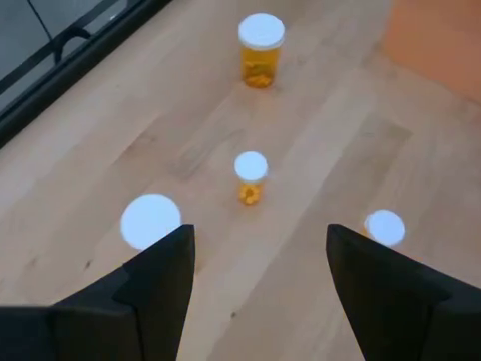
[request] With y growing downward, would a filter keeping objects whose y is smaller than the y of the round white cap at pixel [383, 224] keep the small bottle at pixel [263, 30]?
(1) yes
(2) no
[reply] 1
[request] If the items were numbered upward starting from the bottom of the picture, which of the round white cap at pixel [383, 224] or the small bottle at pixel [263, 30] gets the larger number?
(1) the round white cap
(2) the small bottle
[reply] 2
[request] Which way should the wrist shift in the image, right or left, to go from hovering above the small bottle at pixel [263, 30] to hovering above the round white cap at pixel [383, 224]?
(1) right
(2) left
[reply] 1
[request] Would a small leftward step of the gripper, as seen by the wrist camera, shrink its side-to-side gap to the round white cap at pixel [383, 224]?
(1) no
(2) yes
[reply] 1
